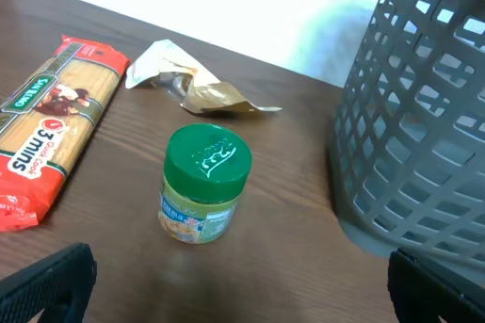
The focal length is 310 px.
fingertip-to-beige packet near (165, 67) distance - 35.9 cm
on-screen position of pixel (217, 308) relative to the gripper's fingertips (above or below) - below
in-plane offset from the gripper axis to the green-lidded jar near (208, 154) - left 2.4 cm and down 2.9 cm
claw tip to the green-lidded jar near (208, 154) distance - 13.9 cm
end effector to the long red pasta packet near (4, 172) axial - 13.2 cm
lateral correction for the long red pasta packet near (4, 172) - left
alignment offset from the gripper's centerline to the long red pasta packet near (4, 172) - left 18.2 cm and down 4.3 cm
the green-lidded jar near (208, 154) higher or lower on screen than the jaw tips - higher
